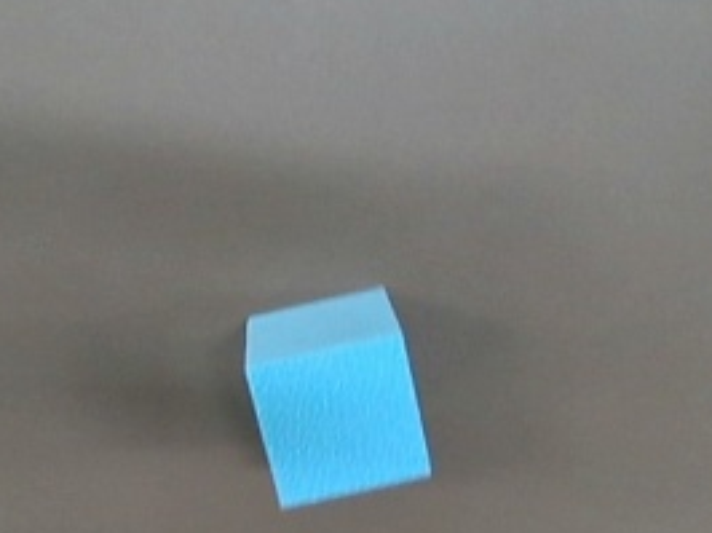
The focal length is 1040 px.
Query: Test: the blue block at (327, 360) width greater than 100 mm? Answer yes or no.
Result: no
